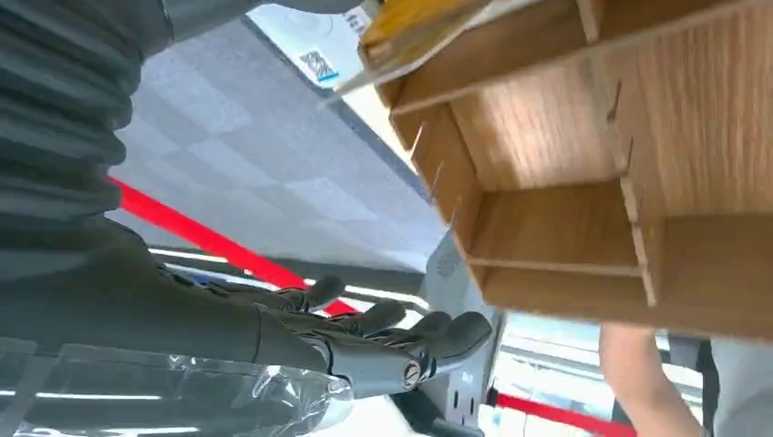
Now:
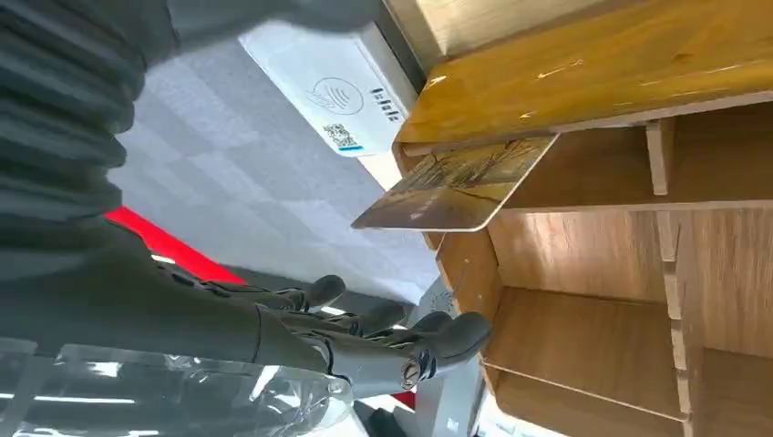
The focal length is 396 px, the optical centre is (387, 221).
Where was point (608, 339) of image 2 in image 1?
[577, 219]
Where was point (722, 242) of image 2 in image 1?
[669, 103]
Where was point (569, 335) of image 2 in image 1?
[542, 222]
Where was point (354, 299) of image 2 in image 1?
[364, 274]
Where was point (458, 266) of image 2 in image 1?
[433, 167]
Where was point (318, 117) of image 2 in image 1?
[293, 47]
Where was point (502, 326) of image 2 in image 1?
[483, 226]
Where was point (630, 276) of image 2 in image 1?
[594, 158]
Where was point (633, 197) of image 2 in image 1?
[570, 49]
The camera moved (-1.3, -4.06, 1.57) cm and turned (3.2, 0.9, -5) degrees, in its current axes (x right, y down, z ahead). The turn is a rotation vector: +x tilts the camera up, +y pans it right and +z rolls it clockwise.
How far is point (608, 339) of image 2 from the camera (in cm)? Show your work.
Same point in image 1: (577, 219)
Lens distortion: small
With the camera's turn undone = (577, 219) rotated by (-3.2, -0.9, 5) degrees = (568, 257)
Shift in y = 257 - 339 = -82 px
Pixels from centre = 257 - 221 = 36 px
Depth = (focal length × move down - pixels from centre × move ahead) / shift = (396 × (-4.06) - 36 × 1.57) / (-82) = (-1607.76 - 56.52) / (-82) = -1664.28 / (-82) = 20.3 cm
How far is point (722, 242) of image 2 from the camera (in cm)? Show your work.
Same point in image 1: (669, 103)
Lens distortion: small
With the camera's turn undone = (669, 103) rotated by (-3.2, -0.9, 5) degrees = (664, 152)
Shift in y = 152 - 242 = -90 px
Pixels from centre = 152 - 221 = -69 px
Depth = (focal length × move down - pixels from centre × move ahead) / shift = (396 × (-4.06) - (-69) × 1.57) / (-90) = (-1607.76 - (-108.33)) / (-90) = -1499.43 / (-90) = 16.7 cm
